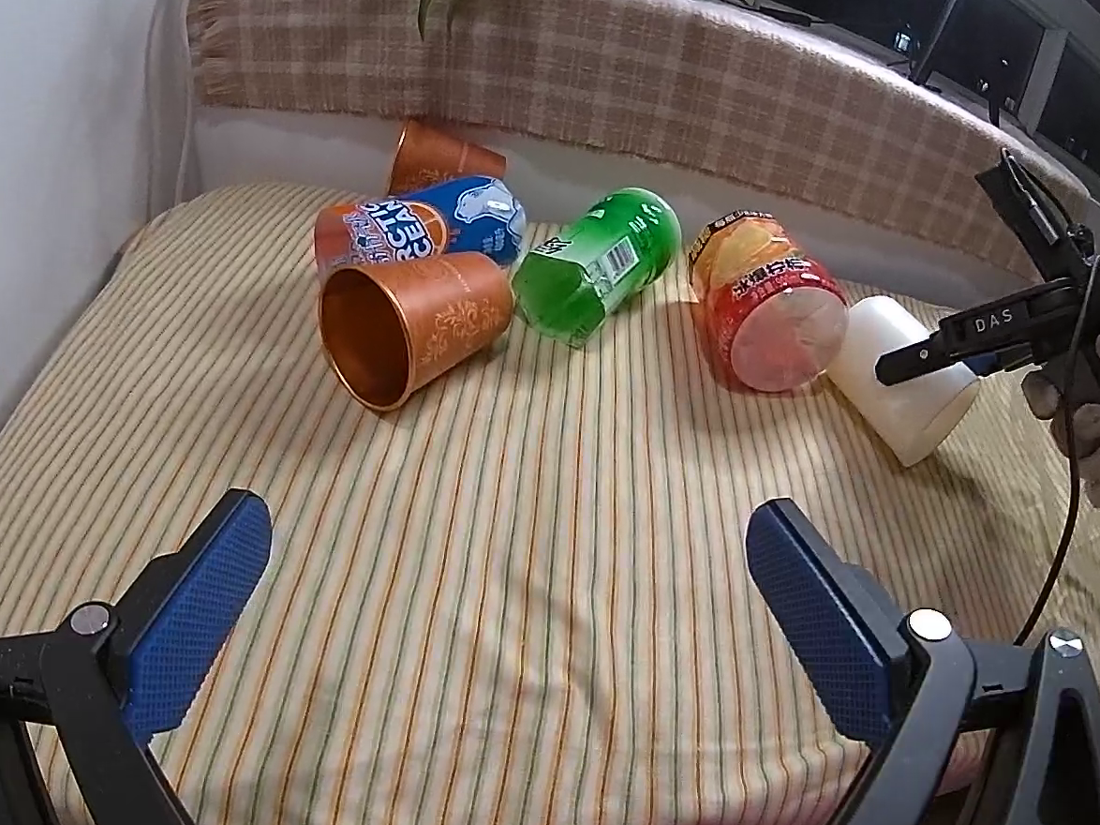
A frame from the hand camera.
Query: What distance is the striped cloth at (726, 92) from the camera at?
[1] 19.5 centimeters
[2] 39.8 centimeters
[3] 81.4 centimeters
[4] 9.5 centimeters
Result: 2
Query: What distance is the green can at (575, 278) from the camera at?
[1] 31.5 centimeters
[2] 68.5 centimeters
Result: 1
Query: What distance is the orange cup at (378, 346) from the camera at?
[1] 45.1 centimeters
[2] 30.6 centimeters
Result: 2
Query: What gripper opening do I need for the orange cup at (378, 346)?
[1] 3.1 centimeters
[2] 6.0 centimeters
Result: 2
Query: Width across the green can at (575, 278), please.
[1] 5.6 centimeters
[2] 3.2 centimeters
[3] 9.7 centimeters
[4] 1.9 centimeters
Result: 1
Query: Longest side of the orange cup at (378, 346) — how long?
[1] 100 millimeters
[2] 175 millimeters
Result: 1
